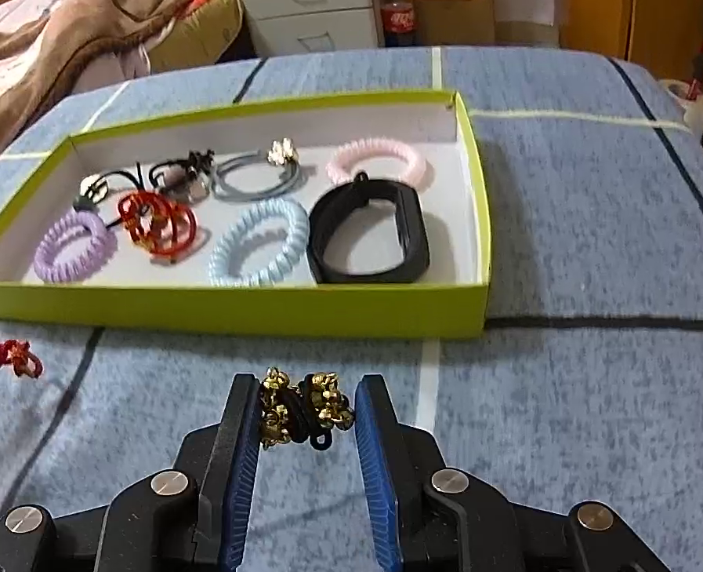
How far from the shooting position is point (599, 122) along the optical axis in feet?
0.903

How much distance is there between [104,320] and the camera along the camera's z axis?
7.98 inches

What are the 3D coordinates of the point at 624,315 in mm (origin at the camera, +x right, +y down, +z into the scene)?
(115, 13, 180)

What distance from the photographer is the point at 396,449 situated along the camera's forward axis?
0.284 ft

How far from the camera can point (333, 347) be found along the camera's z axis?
0.191 meters

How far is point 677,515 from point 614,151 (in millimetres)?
210

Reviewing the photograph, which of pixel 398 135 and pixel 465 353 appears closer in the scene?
pixel 465 353

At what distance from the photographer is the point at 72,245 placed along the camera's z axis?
256mm

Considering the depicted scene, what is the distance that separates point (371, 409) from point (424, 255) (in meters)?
0.108

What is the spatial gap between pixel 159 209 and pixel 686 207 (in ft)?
0.934

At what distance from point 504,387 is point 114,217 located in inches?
9.43

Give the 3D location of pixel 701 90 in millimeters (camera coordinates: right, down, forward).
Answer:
(780, -409, 785)

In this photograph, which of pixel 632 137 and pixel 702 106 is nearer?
pixel 632 137

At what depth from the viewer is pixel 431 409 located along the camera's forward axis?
0.169 meters

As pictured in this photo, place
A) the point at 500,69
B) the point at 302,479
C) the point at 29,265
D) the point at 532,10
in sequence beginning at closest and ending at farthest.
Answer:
the point at 302,479
the point at 29,265
the point at 500,69
the point at 532,10

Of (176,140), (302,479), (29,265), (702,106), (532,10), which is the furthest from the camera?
(532,10)

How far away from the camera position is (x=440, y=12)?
136.8 cm

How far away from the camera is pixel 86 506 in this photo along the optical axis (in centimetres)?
15.0

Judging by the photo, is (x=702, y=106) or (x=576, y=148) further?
(x=702, y=106)

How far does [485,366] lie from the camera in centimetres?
17.6

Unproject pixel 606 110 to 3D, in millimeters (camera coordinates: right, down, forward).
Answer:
(180, -118, 285)

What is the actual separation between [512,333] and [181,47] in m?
1.129

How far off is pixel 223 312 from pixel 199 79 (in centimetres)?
30.5
